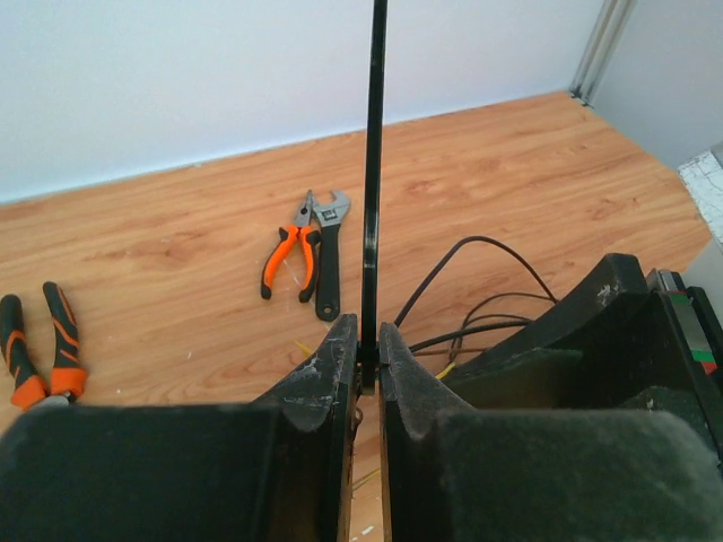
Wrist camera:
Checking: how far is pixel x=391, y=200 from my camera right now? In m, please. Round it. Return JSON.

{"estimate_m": 0.56}

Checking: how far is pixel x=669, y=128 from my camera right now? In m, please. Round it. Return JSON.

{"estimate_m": 0.68}

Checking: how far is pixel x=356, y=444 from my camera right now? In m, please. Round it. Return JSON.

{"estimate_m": 0.08}

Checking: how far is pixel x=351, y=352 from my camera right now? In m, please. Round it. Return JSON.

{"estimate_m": 0.11}

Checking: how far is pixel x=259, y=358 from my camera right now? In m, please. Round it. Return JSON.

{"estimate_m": 0.41}

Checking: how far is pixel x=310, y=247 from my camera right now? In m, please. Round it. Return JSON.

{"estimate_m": 0.48}

